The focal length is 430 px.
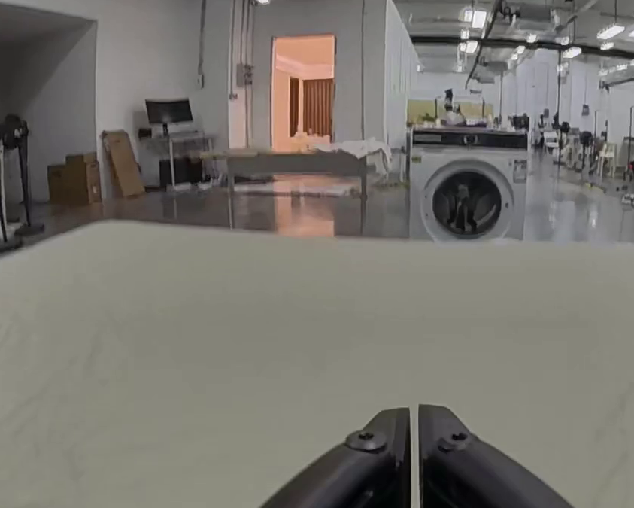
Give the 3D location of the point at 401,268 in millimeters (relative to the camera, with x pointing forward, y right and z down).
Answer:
(852, 170, 30)

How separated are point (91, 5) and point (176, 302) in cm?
566.8

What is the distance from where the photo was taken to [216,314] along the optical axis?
2.225ft

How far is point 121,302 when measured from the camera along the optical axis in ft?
2.388

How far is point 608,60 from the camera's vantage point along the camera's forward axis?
6216 millimetres

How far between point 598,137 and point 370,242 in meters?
7.902

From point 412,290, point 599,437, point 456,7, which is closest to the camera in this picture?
point 599,437

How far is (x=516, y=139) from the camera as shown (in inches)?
73.22

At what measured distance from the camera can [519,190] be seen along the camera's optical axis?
192.1 cm

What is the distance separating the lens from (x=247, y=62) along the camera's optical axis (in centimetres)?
685.8

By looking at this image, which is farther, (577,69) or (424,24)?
(424,24)

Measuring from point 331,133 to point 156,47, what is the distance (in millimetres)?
3192

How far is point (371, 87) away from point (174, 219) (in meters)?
4.042

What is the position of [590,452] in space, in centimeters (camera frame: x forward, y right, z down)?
(31.4, 24.2, 19.4)

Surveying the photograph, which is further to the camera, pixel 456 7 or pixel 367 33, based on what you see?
pixel 456 7

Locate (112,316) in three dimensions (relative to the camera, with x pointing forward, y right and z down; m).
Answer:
(0.674, -0.346, 0.105)

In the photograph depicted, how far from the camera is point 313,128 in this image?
24.354 ft

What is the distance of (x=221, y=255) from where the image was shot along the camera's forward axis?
0.981 m

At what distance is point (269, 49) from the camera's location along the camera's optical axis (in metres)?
6.814

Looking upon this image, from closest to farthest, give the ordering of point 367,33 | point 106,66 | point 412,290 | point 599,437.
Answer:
point 599,437
point 412,290
point 106,66
point 367,33

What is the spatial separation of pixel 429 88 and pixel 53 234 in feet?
21.848

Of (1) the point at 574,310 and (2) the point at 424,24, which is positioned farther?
(2) the point at 424,24

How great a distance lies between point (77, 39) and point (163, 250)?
5532 mm
